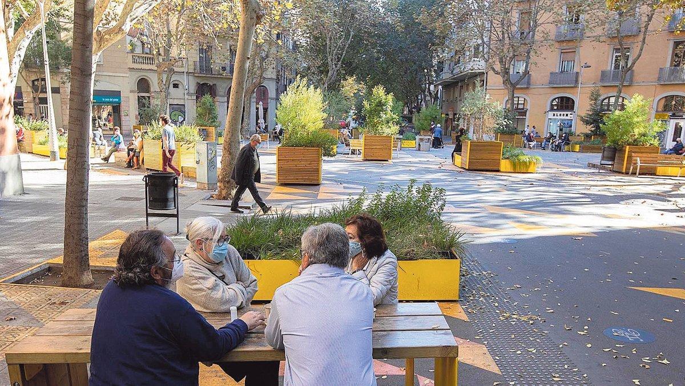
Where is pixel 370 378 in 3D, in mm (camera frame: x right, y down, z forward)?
(133, 875, 2256)

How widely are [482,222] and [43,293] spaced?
7375 mm

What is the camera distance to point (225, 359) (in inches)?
98.6

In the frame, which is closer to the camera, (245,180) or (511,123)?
(245,180)

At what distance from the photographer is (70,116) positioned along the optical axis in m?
5.03

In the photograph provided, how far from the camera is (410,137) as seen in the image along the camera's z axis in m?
32.1

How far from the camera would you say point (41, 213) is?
902 centimetres

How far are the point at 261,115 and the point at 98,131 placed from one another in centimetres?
2406

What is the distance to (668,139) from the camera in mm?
32844

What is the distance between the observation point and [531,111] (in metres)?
42.3

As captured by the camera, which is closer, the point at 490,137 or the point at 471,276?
the point at 471,276

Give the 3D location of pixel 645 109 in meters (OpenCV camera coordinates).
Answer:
(11.48, -3.15, 18.11)

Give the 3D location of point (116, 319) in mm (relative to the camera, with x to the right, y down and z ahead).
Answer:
(-1021, 572, 2160)

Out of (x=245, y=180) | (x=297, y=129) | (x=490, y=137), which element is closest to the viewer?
(x=245, y=180)

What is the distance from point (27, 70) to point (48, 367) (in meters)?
40.1

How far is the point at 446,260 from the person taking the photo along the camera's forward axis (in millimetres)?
5250

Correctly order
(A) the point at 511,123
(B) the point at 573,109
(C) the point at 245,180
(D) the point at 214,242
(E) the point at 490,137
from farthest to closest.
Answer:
(B) the point at 573,109 > (A) the point at 511,123 > (E) the point at 490,137 > (C) the point at 245,180 > (D) the point at 214,242

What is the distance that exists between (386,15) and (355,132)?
8.69 meters

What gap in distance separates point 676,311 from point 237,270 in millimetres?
4897

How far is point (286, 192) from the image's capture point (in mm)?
12352

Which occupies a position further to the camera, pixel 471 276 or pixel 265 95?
pixel 265 95

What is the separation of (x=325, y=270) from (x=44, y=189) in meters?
11.8

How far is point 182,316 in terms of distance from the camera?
7.29 feet
